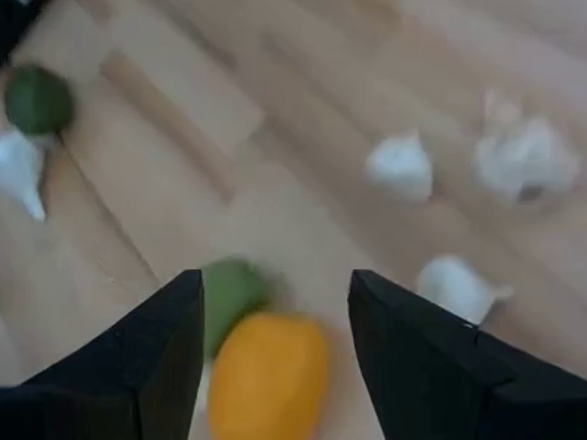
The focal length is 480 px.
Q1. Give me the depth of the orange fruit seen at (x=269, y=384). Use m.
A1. 0.221 metres

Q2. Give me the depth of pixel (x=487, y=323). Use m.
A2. 0.238 metres

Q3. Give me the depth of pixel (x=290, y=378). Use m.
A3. 0.222 metres

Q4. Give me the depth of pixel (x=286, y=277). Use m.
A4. 0.284 metres

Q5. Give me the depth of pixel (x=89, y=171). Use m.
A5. 0.375 metres

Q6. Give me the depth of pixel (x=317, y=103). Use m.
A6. 0.305 metres

